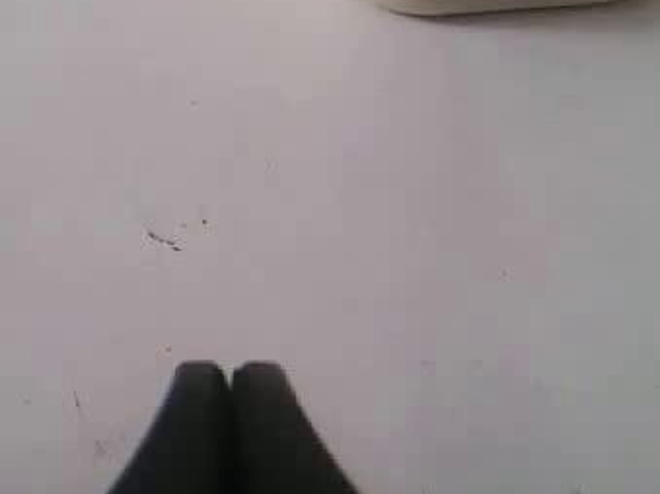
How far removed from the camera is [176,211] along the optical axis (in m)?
0.321

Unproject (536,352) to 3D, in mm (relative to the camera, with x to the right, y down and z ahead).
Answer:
(59, 30, 291)

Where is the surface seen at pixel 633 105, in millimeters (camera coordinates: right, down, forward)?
(114, -54, 380)

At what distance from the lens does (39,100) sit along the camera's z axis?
0.359 metres

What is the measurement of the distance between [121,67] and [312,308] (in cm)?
14.6

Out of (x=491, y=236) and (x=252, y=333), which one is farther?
(x=491, y=236)

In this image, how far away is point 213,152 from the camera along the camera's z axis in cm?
34.4

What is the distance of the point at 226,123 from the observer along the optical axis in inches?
14.05

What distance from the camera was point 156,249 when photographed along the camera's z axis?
307mm

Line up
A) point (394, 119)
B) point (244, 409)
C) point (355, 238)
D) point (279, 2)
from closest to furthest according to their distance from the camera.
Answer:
point (244, 409) < point (355, 238) < point (394, 119) < point (279, 2)

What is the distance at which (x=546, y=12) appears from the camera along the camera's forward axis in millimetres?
420

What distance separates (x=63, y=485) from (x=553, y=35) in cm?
27.5

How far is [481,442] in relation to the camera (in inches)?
10.51

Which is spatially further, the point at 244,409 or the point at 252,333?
the point at 252,333

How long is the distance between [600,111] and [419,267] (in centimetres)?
11.4

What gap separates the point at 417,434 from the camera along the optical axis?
267mm

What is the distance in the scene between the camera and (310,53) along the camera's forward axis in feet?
1.283

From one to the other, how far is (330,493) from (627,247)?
10.06 inches

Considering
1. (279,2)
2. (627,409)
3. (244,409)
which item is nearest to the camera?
(244,409)

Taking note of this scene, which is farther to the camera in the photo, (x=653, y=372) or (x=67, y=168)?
(x=67, y=168)

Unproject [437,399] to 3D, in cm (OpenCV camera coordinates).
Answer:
(2.9, 4.2, 27.5)

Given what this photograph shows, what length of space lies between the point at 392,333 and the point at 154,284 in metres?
0.074

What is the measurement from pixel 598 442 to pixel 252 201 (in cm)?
13.0
